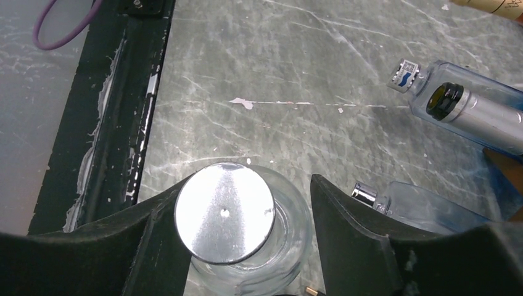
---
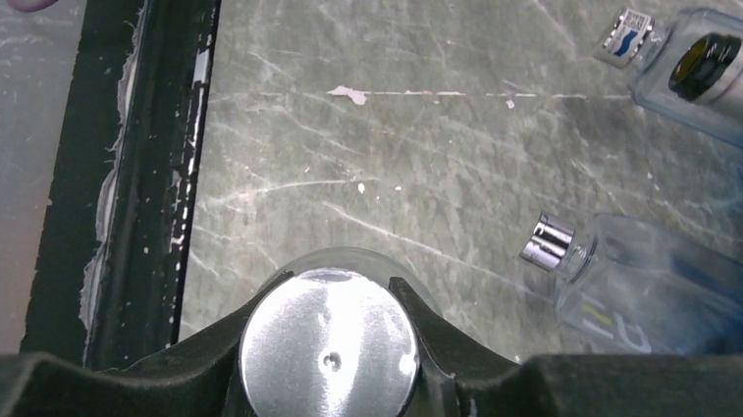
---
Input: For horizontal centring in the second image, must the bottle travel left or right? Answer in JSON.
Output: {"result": "left"}
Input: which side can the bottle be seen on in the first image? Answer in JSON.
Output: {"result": "right"}
